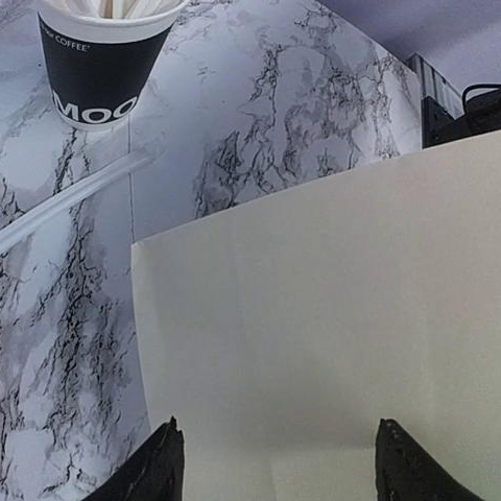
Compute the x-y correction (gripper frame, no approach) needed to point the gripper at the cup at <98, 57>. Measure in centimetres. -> Left 9.1 centimetres and up 11.9 centimetres.
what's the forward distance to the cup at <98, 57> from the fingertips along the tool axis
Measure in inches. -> 4.3 inches.
